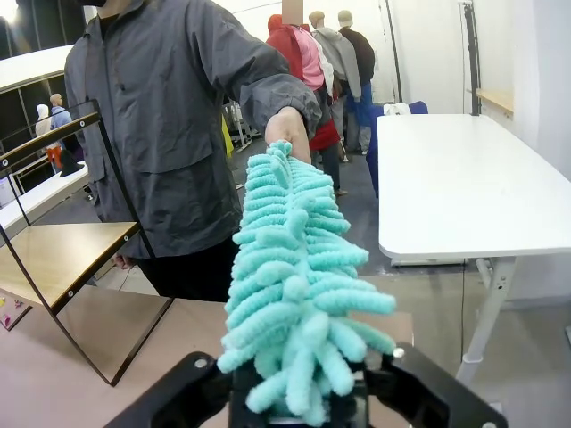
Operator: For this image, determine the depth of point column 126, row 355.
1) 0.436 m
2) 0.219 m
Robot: 1
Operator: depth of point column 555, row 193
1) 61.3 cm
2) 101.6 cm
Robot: 1
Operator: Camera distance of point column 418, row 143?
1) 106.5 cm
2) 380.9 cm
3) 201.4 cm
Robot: 1
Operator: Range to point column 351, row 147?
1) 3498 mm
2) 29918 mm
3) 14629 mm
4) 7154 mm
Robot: 1
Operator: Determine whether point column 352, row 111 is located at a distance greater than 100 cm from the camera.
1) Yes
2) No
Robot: 1
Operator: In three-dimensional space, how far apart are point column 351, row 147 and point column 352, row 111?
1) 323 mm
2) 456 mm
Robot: 2
